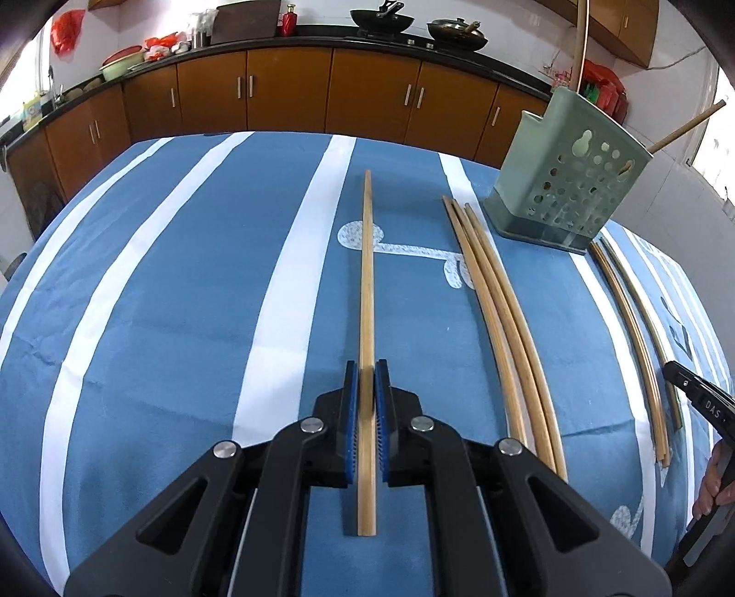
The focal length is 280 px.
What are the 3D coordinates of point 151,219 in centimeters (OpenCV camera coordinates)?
(-17.8, -6.5, 17.8)

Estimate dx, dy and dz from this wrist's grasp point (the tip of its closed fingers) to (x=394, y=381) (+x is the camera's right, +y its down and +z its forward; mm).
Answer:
(13, 5, 1)

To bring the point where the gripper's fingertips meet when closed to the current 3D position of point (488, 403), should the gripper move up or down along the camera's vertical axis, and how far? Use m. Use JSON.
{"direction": "down", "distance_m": 0.020}

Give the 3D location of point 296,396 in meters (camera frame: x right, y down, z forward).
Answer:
(-0.032, 0.044, 0.120)

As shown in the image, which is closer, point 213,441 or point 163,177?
point 213,441

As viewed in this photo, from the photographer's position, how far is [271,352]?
0.13 metres

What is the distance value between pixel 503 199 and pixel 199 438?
0.906ft

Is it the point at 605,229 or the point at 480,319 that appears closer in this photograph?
the point at 480,319

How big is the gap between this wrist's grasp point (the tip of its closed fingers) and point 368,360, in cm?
0.5

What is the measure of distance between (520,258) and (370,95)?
3.898ft

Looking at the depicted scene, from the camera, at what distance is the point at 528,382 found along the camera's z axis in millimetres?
135

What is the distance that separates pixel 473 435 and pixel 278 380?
96mm

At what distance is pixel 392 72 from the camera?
0.93 m

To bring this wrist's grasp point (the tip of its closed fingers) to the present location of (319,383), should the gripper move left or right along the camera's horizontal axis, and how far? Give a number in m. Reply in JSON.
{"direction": "left", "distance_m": 0.022}

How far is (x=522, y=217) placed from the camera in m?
0.21

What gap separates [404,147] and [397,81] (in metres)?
1.00

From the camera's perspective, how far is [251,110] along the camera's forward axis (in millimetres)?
1029

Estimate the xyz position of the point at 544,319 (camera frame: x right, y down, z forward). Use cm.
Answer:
(12.6, 1.5, 17.2)

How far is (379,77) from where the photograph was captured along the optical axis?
0.95m

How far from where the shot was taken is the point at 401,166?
27.5 cm

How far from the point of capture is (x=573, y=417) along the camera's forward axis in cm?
12.7

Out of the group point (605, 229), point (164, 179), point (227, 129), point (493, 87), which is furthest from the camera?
point (227, 129)

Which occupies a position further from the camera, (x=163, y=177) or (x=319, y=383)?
(x=163, y=177)

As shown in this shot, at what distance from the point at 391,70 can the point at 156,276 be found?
125.9 centimetres

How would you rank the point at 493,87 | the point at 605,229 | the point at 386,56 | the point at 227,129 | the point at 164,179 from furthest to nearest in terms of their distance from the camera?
the point at 227,129
the point at 493,87
the point at 386,56
the point at 605,229
the point at 164,179

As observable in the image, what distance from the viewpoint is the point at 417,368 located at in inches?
5.42

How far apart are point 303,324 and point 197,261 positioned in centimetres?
8.6
